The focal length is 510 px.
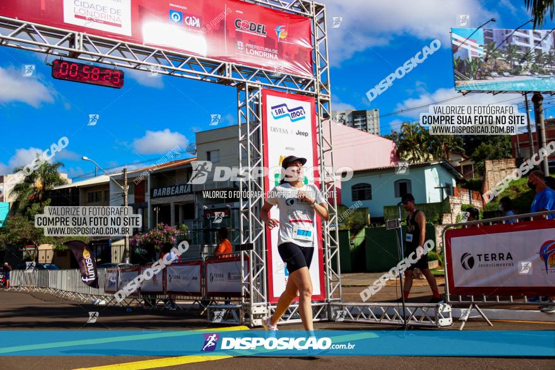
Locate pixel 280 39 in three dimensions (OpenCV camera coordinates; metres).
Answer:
(0.07, -2.96, 10.34)

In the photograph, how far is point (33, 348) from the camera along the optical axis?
625 cm

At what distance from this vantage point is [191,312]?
1205 centimetres

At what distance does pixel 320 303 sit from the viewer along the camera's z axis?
9.09 m

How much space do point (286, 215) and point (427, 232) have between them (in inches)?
916

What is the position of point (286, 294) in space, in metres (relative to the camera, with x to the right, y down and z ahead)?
(0.09, 1.16, 5.39)

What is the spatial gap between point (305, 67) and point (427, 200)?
2601cm

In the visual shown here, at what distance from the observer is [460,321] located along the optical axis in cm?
750

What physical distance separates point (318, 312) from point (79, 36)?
20.5ft

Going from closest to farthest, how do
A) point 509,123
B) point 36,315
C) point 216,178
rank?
point 36,315
point 509,123
point 216,178

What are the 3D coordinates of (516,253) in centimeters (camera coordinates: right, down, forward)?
(309, 89, 658)

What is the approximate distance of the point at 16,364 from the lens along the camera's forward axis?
512cm

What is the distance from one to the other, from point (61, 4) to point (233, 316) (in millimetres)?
5951

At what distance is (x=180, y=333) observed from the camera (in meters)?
7.64

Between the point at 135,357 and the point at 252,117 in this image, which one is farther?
the point at 252,117

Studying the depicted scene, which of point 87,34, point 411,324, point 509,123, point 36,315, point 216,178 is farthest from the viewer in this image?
point 216,178

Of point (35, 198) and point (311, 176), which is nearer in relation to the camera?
point (311, 176)

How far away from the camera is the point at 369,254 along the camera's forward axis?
2898 centimetres

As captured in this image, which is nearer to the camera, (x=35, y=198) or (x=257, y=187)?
(x=257, y=187)

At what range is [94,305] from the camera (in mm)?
16328

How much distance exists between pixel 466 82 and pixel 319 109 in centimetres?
2627

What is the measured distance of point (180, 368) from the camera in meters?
4.78

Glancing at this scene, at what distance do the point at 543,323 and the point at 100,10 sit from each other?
836 centimetres
